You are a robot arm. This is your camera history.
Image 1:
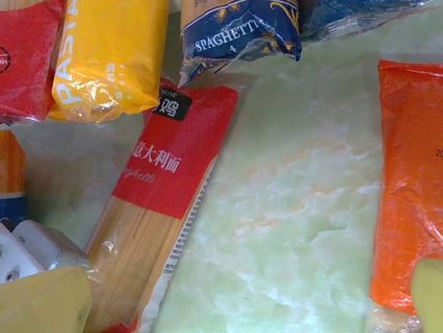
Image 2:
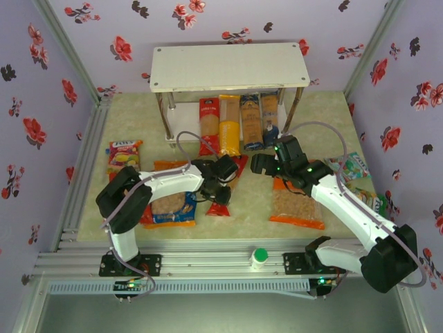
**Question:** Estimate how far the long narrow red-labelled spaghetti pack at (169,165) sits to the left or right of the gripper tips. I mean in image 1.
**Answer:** 2.3 inches left.

